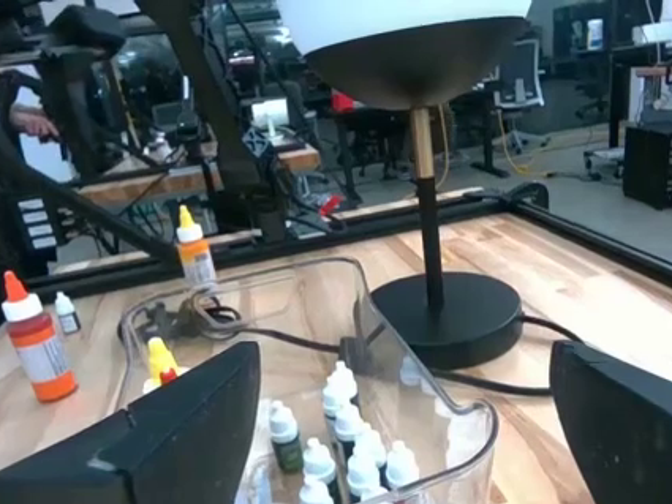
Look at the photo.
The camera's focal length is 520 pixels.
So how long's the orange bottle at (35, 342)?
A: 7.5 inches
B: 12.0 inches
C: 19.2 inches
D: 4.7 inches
D
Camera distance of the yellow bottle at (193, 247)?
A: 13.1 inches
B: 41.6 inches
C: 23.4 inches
C
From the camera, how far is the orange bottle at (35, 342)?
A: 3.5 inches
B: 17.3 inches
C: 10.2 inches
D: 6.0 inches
B
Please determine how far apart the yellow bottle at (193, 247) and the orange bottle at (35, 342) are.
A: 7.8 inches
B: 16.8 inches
A
